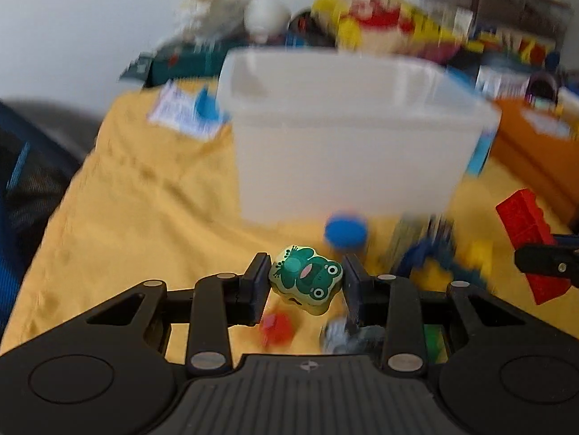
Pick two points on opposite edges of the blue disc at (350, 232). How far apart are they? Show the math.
True size: about 3.9 cm
Opposite edges: (324, 231), (367, 234)
Size in the image = sqrt((367 - 324)^2 + (234 - 231)^2) = 43 px
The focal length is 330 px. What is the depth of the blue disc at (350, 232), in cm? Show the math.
Distance from the camera = focal length * true size / size in the image = 330 * 3.9 / 43 = 29.9 cm
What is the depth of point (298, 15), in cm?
66.7
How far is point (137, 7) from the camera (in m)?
0.63
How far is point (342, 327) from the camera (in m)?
0.23
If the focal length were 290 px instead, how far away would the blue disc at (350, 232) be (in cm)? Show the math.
Distance from the camera = focal length * true size / size in the image = 290 * 3.9 / 43 = 26.3 cm
